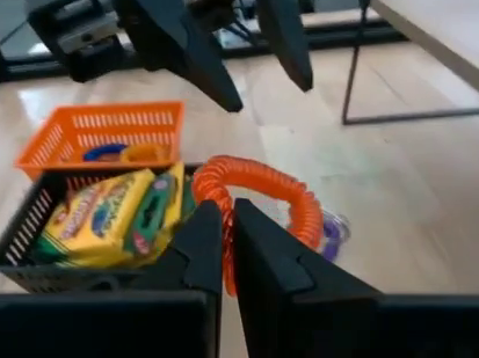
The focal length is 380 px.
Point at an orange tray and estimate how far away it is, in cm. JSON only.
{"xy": [85, 126], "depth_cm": 44.0}
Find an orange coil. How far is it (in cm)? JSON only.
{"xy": [226, 170], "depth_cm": 12.5}
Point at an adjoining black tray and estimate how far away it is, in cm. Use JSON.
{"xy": [38, 277], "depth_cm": 25.9}
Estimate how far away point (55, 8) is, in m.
0.18
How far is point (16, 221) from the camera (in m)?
0.29
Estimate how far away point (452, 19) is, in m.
0.28
